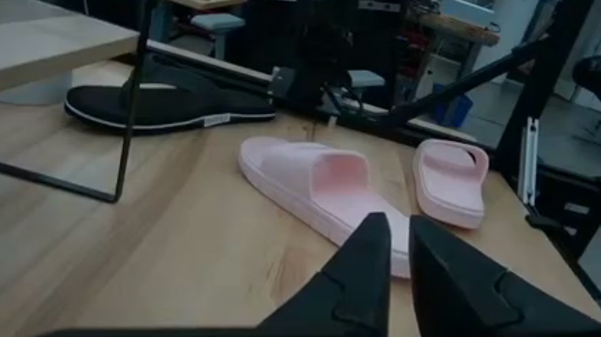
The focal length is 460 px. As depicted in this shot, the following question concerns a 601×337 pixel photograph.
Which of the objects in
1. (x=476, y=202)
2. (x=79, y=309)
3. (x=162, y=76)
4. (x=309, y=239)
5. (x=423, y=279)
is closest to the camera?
(x=423, y=279)

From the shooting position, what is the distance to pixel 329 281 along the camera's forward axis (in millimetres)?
72

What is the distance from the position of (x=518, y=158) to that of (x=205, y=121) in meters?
0.511

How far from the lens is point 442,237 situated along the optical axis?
0.088m

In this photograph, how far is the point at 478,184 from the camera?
23.96 inches

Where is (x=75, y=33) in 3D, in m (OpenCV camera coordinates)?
(-0.146, -0.089, 0.315)

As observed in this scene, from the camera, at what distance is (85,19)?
1.163 feet

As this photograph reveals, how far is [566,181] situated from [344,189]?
523 mm

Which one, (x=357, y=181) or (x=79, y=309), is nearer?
(x=79, y=309)

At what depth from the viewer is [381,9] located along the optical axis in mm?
543

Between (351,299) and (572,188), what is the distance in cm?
85.2

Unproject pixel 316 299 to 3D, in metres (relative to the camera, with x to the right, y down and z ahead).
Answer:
(0.002, 0.019, 0.066)

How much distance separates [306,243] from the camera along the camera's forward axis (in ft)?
1.406

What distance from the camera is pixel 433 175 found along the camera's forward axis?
601mm

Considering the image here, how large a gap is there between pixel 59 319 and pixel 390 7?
45.4 cm

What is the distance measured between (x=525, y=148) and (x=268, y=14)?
46.4 centimetres

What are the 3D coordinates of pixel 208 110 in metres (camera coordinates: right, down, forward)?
(-0.116, -0.075, 0.604)

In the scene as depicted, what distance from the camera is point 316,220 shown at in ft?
1.456

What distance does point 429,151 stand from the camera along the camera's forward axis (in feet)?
2.162

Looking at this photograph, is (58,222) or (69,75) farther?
(69,75)

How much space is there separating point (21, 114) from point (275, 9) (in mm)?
299

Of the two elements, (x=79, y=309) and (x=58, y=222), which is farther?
(x=58, y=222)

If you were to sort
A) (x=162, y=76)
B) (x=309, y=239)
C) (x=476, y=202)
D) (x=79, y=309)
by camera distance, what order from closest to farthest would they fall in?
1. (x=79, y=309)
2. (x=309, y=239)
3. (x=476, y=202)
4. (x=162, y=76)
